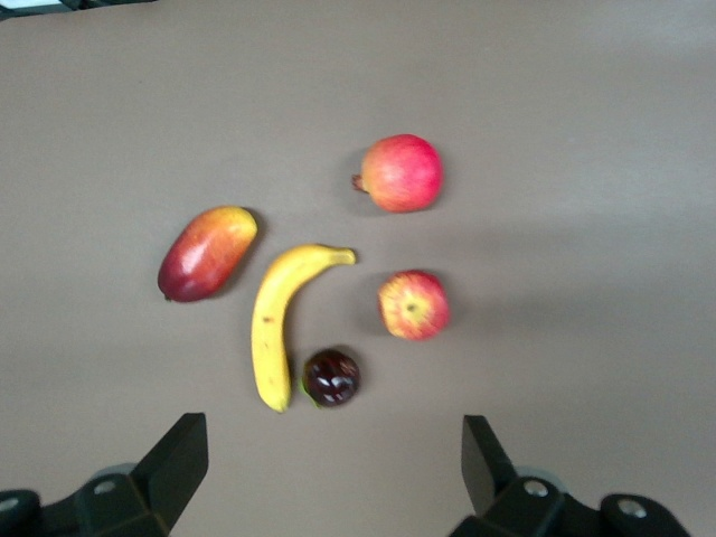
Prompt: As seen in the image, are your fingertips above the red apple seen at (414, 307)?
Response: No.

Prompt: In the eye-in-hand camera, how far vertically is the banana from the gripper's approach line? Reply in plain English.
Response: Shift 49 mm up to line up.

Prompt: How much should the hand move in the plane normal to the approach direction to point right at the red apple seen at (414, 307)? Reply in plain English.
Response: Shift 60 mm to the right and 9 mm up.

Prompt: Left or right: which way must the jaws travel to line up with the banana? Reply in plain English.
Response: Should be left.

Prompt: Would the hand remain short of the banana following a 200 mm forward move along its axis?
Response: yes

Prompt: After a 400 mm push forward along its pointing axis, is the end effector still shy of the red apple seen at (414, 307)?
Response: no

